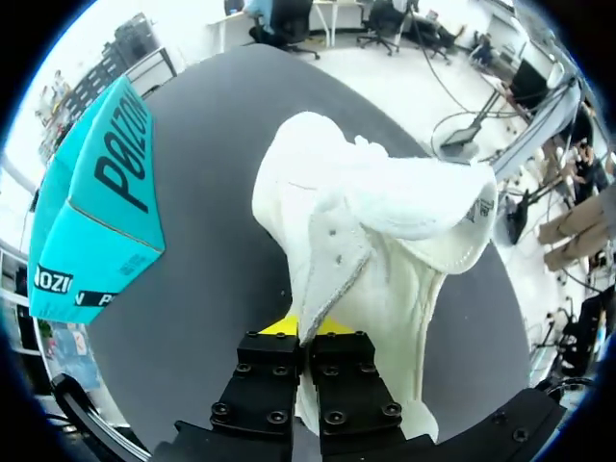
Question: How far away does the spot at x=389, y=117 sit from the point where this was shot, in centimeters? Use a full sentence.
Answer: Relative to the camera, the spot at x=389, y=117 sits at a depth of 27.8 cm.

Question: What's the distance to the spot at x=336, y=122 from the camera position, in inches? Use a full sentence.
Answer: The spot at x=336, y=122 appears at a camera distance of 10.7 in.

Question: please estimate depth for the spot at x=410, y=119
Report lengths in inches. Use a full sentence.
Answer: From where the picture was taken, the spot at x=410, y=119 is about 51.5 in away.

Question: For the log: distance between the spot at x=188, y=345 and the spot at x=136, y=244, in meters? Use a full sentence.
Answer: The distance from the spot at x=188, y=345 to the spot at x=136, y=244 is 0.131 m.

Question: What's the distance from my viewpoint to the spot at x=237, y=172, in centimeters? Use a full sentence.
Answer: The spot at x=237, y=172 is at a depth of 24.9 cm.

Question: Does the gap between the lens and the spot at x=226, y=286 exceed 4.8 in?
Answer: yes

